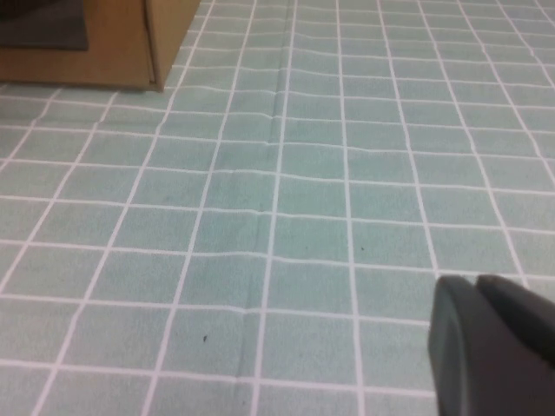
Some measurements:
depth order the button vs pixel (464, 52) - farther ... no button in this image
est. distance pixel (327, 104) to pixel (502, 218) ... 17.2 cm
